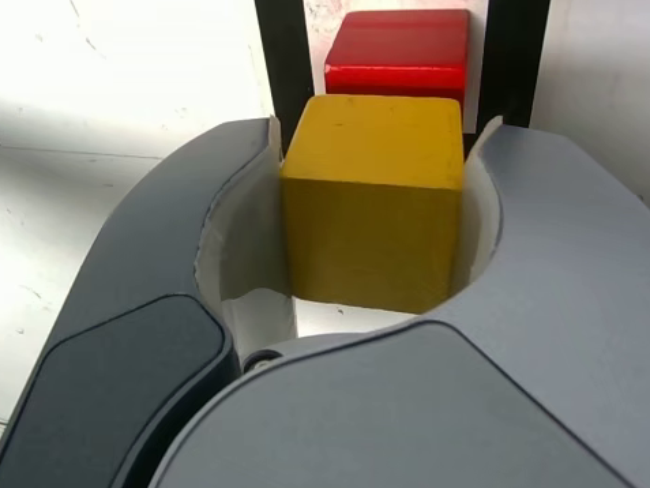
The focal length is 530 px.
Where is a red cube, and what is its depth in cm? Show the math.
Position in the image: (401, 51)
Endpoints: (331, 48), (466, 58)
Apparent span = √((466 - 331)² + (58 - 48)²) = 135 px
Physical span ≈ 4.0 cm
Distance = focal length · physical span / apparent span = 530 · 4.0 / 135 = 15.7 cm
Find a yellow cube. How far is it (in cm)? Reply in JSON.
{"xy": [374, 162], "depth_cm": 11.6}
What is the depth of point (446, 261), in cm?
11.5
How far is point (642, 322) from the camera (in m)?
0.062
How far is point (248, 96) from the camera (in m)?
0.219
